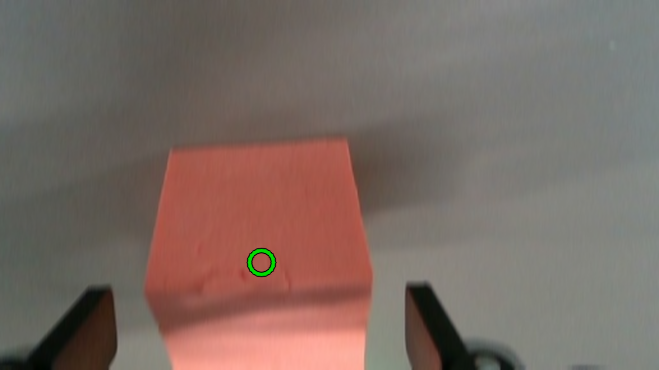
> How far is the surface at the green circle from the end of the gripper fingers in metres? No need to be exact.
Roughly 0.04 m
